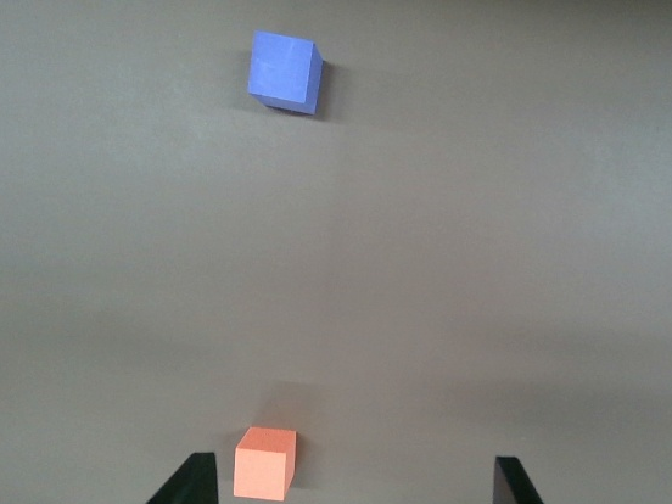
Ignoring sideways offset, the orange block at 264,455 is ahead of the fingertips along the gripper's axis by 37.3 cm.
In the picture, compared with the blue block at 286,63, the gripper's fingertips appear lower.
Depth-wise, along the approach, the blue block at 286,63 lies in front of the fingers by 33.9 cm.
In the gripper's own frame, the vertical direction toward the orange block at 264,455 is down.
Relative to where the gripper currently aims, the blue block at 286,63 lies 9.1 cm to the left and 25.4 cm up.
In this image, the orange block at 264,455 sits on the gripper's left.
